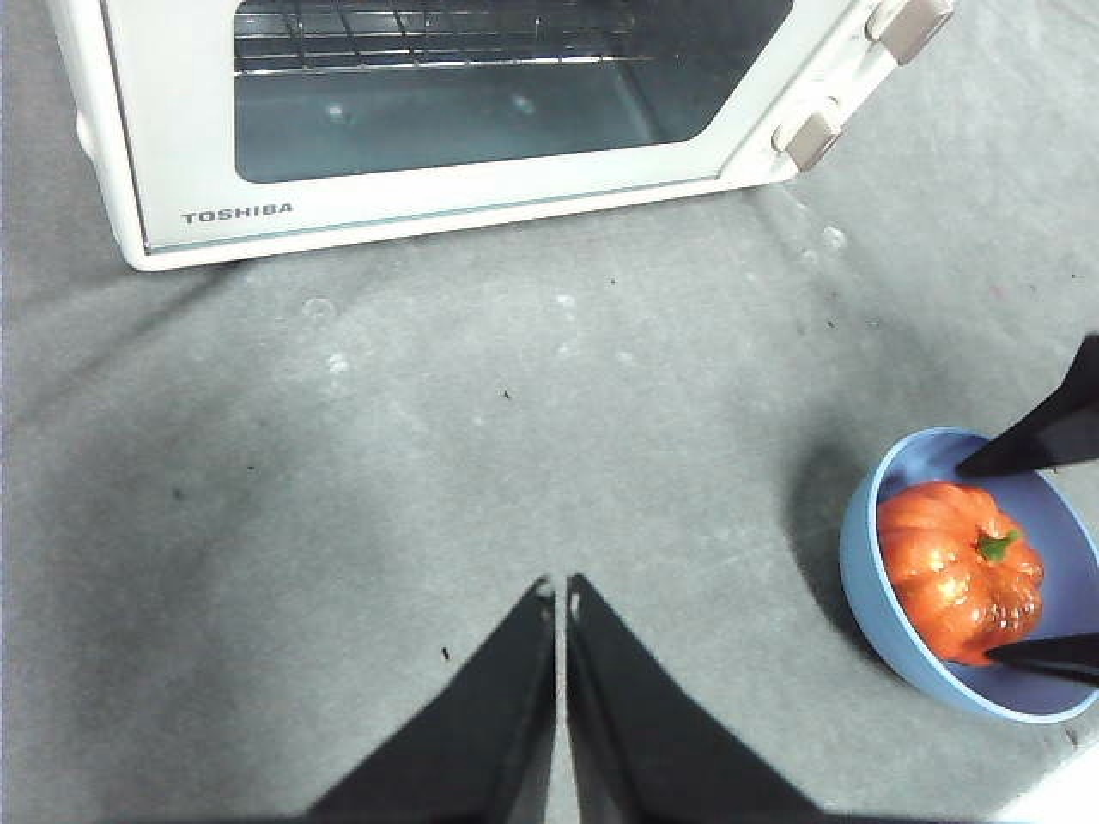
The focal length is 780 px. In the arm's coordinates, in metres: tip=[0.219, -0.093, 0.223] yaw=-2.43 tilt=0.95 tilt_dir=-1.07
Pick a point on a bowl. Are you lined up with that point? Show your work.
Bowl: pixel (893, 620)
Where the gripper would land if lowered vertically: (410, 777)
Error right in the picture ~ 0.191 m
Error up in the picture ~ 0.061 m
Picture right, in the arm's axes = (cos(yaw), sin(yaw)) = (cos(-2.43), sin(-2.43)) = (-0.757, -0.653)
Picture up, in the arm's axes = (-sin(yaw), cos(yaw)) = (0.653, -0.757)
Move = error right * picture right + error up * picture up = 0.191 * (-0.757, -0.653) + 0.061 * (0.653, -0.757) = (-0.105, -0.171) m
Target = tip + move = (0.219, -0.093) + (-0.105, -0.171) = (0.114, -0.264) m
Distance to move = sqrt((-0.105)**2 + (-0.171)**2) = 0.201 m
Lined up (within 0.02 m)? 0.201 >= 0.02, so no
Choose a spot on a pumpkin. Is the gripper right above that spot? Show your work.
Pumpkin: pixel (960, 572)
Where the gripper would land if lowered vertically: (410, 777)
Error right in the picture ~ 0.225 m
Error up in the picture ~ 0.083 m
Picture right, in the arm's axes = (cos(yaw), sin(yaw)) = (cos(-2.43), sin(-2.43)) = (-0.757, -0.653)
Picture up, in the arm's axes = (-sin(yaw), cos(yaw)) = (0.653, -0.757)
Move = error right * picture right + error up * picture up = 0.225 * (-0.757, -0.653) + 0.083 * (0.653, -0.757) = (-0.116, -0.210) m
Target = tip + move = (0.219, -0.093) + (-0.116, -0.210) = (0.103, -0.303) m
Distance to move = sqrt((-0.116)**2 + (-0.210)**2) = 0.240 m
Lined up (within 0.02 m)? 0.240 >= 0.02, so no
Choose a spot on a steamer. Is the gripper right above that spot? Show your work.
Steamer: pixel (466, 121)
Where the gripper would land if lowered vertically: (410, 777)
Error right in the picture ~ -0.008 m, after correcting for the viewing angle (in raw pixels, the point is right of the landing spot)
Error up in the picture ~ 0.315 m
Picture right, in the arm's axes = (cos(yaw), sin(yaw)) = (cos(-2.43), sin(-2.43)) = (-0.757, -0.653)
Picture up, in the arm's axes = (-sin(yaw), cos(yaw)) = (0.653, -0.757)
Move = error right * picture right + error up * picture up = -0.008 * (-0.757, -0.653) + 0.315 * (0.653, -0.757) = (0.212, -0.233) m
Target = tip + move = (0.219, -0.093) + (0.212, -0.233) = (0.431, -0.326) m
Distance to move = sqrt(0.212**2 + (-0.233)**2) = 0.315 m
Lined up (within 0.02 m)? 0.315 >= 0.02, so no
